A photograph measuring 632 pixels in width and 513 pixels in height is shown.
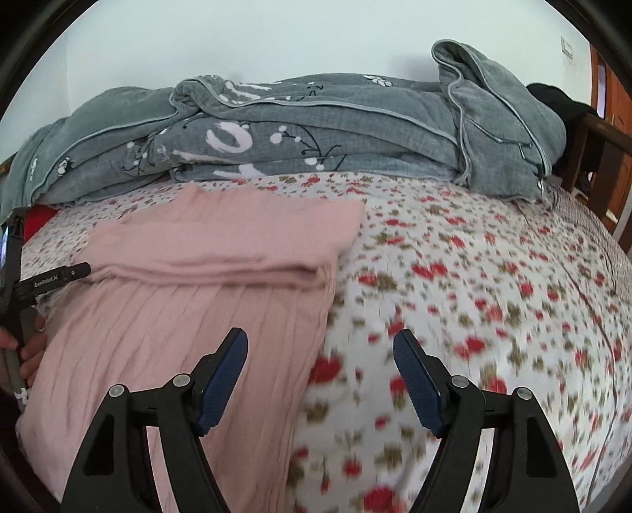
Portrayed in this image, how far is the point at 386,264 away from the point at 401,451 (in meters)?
0.163

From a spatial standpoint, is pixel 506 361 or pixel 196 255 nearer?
pixel 506 361

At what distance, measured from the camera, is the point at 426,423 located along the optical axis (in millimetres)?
64

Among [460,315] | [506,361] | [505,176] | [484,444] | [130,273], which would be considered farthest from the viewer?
[505,176]

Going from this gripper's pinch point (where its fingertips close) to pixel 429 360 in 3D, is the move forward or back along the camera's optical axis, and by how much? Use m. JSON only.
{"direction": "back", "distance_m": 0.046}

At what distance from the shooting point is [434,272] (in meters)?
0.214

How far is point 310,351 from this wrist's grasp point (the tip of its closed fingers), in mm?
29

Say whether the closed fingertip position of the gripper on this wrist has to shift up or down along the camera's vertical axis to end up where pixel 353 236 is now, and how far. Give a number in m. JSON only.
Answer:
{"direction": "up", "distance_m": 0.069}

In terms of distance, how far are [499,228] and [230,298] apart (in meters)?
0.378

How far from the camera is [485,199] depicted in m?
0.382

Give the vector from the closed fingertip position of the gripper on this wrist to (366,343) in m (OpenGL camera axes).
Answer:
(0.030, -0.014, -0.028)

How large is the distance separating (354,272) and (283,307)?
0.073m

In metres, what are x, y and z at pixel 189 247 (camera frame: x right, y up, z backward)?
(-0.136, 0.022, -0.224)

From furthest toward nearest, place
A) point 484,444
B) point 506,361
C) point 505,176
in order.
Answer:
point 505,176, point 506,361, point 484,444

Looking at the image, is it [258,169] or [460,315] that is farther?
[258,169]

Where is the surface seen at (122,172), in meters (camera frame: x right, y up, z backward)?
(-0.467, 0.226, -0.396)

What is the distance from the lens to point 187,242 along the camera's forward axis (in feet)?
0.758

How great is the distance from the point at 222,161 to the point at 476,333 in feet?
1.572

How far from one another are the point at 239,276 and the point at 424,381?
0.554 feet

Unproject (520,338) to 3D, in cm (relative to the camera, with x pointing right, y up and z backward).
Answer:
(16.4, -5.8, -14.5)

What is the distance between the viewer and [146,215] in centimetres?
32.0

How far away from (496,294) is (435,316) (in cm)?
8.3

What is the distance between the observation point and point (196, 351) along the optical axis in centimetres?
14.9

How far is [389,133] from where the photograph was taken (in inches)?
14.75

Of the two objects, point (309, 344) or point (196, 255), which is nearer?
point (309, 344)

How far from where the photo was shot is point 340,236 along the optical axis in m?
0.235

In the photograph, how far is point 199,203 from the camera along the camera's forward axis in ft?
1.103
